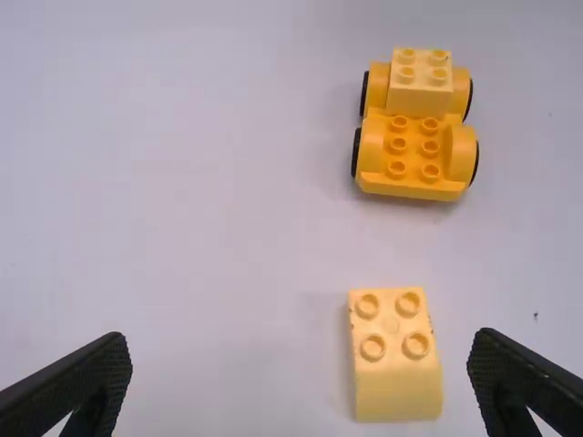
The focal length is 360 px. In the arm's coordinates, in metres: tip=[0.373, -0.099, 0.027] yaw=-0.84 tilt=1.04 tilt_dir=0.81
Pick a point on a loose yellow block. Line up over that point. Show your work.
Loose yellow block: at (398, 396)
Spot straight below the gripper: (321, 386)
Gap right in the image ≈ 0.029 m
Gap up in the image ≈ -0.005 m
Image right, in the arm's axes = (cos(yaw), sin(yaw)) = (cos(-0.84), sin(-0.84)) = (0.667, -0.745)
Image up, in the arm's axes = (-sin(yaw), cos(yaw)) = (0.745, 0.667)
Move = gap right * image right + gap up * image up = 0.029 * (0.667, -0.745) + (-0.005) * (0.745, 0.667) = (0.016, -0.025) m
Goal = tip + move = (0.373, -0.099) + (0.016, -0.025) = (0.389, -0.124) m
Distance to move = sqrt(0.016^2 + (-0.025)^2) = 0.030 m
Already lined up (within 0.02 m)? 0.030 >= 0.02, so no
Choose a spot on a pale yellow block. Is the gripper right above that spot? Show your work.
Pale yellow block: at (419, 99)
Spot straight below the gripper: (321, 386)
Gap right in the image ≈ 0.059 m
Gap up in the image ≈ 0.133 m
Image right, in the arm's axes = (cos(yaw), sin(yaw)) = (cos(-0.84), sin(-0.84)) = (0.667, -0.745)
Image up, in the arm's axes = (-sin(yaw), cos(yaw)) = (0.745, 0.667)
Move = gap right * image right + gap up * image up = 0.059 * (0.667, -0.745) + 0.133 * (0.745, 0.667) = (0.138, 0.045) m
Goal = tip + move = (0.373, -0.099) + (0.138, 0.045) = (0.511, -0.054) m
Distance to move = sqrt(0.138^2 + 0.045^2) = 0.145 m
Lined up (within 0.02 m)? 0.145 >= 0.02, so no
